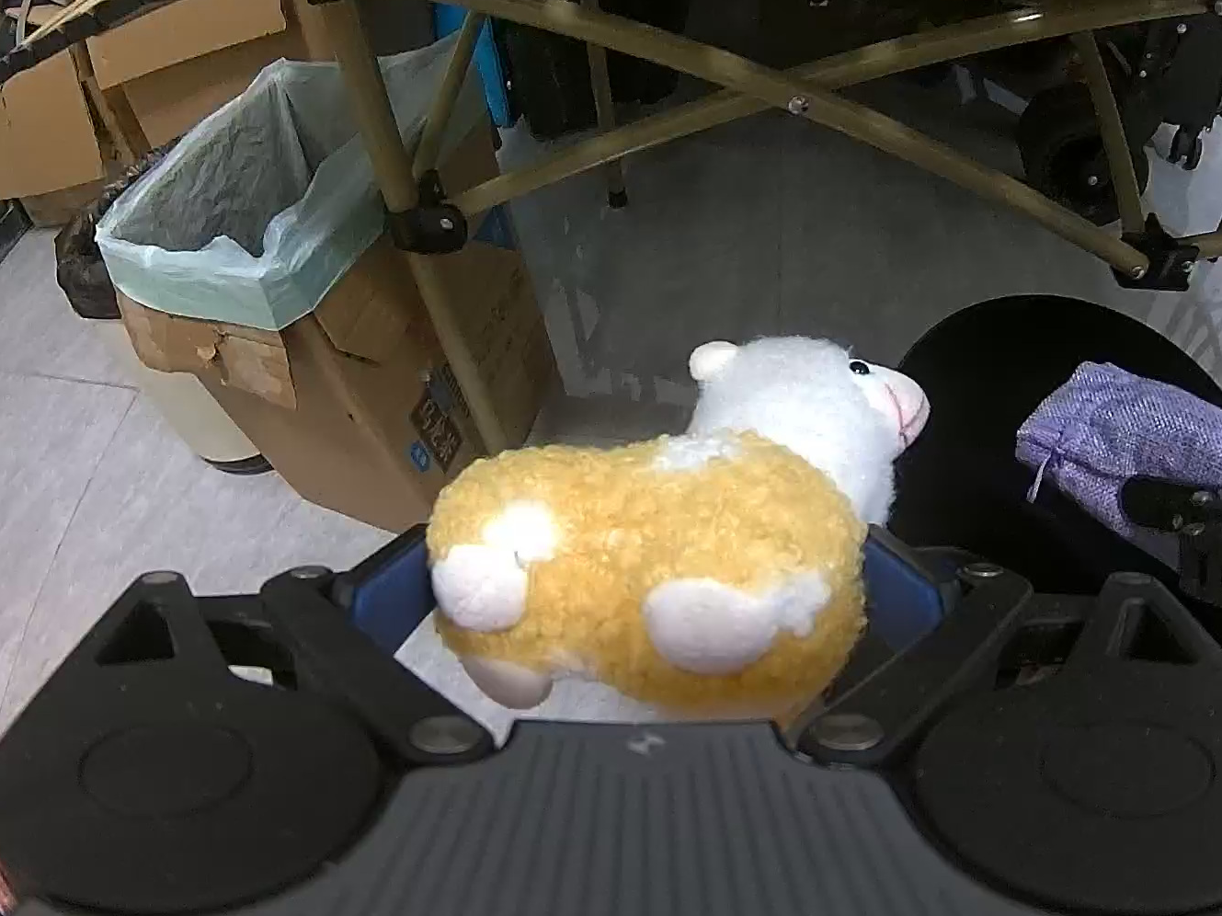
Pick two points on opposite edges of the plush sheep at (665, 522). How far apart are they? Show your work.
Actual span ≈ 8.1 cm
Edge pixels: (434, 510), (865, 533)
Span in the image = √((865 - 434)² + (533 - 510)²) = 432 px
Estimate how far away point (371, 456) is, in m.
0.436
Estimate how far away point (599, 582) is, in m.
0.109
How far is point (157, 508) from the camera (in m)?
0.611
